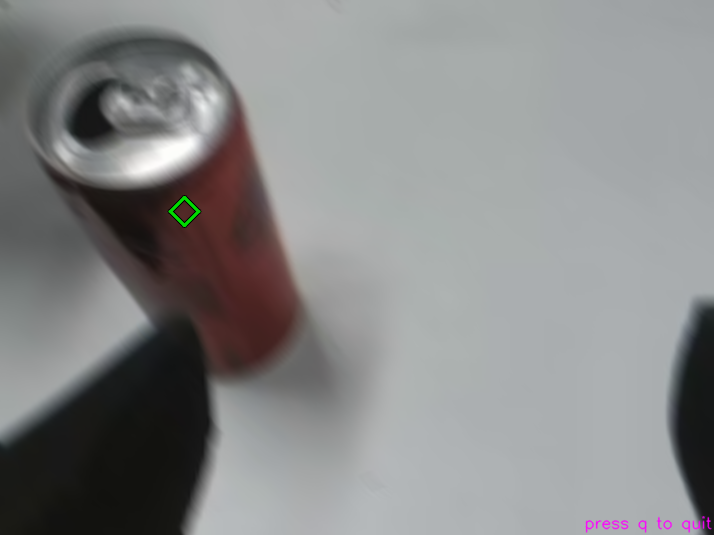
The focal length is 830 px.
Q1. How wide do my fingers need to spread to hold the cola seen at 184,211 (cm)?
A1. 5.3 centimetres

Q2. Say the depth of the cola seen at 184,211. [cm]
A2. 22.9 centimetres

